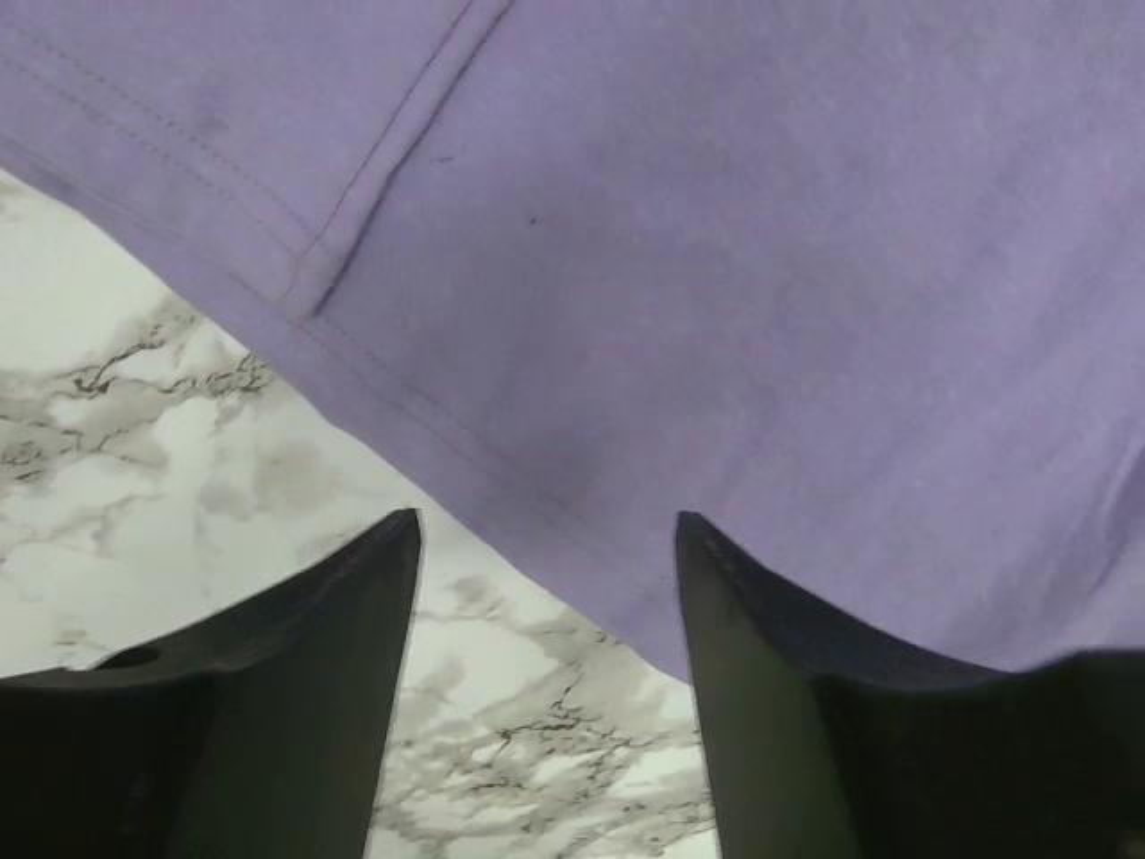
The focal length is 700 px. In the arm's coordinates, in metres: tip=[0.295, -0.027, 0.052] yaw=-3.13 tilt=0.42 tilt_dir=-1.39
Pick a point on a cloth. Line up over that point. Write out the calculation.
Cloth: pixel (784, 269)
Spot straight below the gripper: (564, 443)
Gap right in the picture ≈ 0.051 m
Gap up in the picture ≈ 0.046 m
Picture right, in the arm's axes = (cos(yaw), sin(yaw)) = (cos(-3.13), sin(-3.13)) = (-1.000, -0.012)
Picture up, in the arm's axes = (-sin(yaw), cos(yaw)) = (0.012, -1.000)
Move = gap right * picture right + gap up * picture up = 0.051 * (-1.000, -0.012) + 0.046 * (0.012, -1.000) = (-0.050, -0.047) m
Target = tip + move = (0.295, -0.027) + (-0.050, -0.047) = (0.245, -0.074) m
Distance to move = sqrt((-0.050)^2 + (-0.047)^2) = 0.069 m
Lined up already (within 0.02 m)? 0.069 >= 0.02, so no
